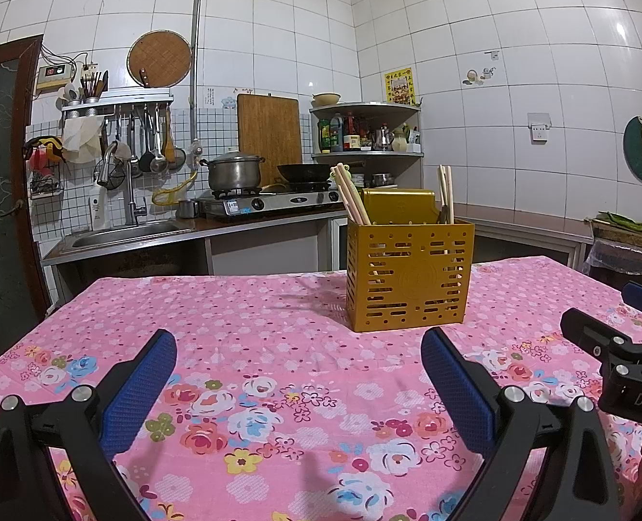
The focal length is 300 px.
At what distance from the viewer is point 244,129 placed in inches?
61.91

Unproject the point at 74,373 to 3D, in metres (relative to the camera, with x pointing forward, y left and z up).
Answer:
(0.217, 0.254, -0.125)

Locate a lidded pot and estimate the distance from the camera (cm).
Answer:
(235, 169), 122.1 cm

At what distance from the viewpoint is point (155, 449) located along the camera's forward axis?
0.536 ft

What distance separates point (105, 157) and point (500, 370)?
1.357m

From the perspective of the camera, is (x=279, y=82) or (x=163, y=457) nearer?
(x=163, y=457)

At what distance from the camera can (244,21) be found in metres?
1.393

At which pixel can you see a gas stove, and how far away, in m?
(268, 200), 1.226 m

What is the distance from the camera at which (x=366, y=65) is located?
1.998 m

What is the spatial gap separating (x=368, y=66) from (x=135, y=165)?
6.085ft

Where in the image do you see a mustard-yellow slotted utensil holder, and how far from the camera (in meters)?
(408, 273), 0.341 meters

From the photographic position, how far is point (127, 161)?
1.097 meters

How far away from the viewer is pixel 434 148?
1.789 metres

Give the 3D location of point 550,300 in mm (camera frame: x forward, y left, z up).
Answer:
(395, -394, -72)

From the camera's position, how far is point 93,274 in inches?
32.73

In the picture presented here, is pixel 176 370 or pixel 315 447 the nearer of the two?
pixel 315 447

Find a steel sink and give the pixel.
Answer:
(128,236)

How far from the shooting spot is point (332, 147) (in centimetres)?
189.0

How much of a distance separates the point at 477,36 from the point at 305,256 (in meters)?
1.734

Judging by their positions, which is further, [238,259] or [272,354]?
[238,259]

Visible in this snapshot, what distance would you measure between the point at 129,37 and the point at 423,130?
6.283 ft
